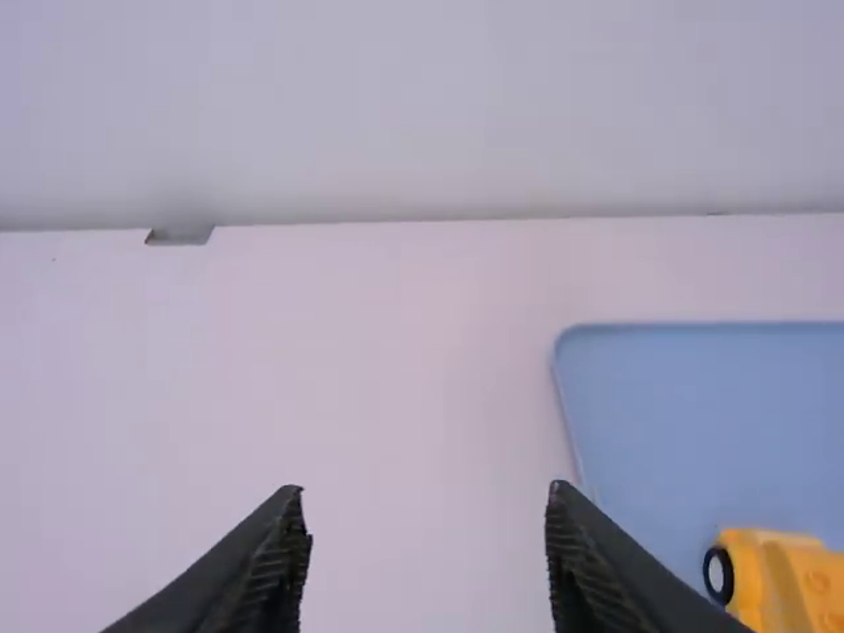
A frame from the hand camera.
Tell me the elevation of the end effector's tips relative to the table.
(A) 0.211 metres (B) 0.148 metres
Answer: (A)
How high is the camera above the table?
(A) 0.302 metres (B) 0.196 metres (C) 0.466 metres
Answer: (A)
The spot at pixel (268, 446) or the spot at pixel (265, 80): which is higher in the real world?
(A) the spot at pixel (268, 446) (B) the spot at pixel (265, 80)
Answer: (B)
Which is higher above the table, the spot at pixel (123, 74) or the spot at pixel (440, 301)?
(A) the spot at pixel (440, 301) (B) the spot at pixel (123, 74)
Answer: (B)
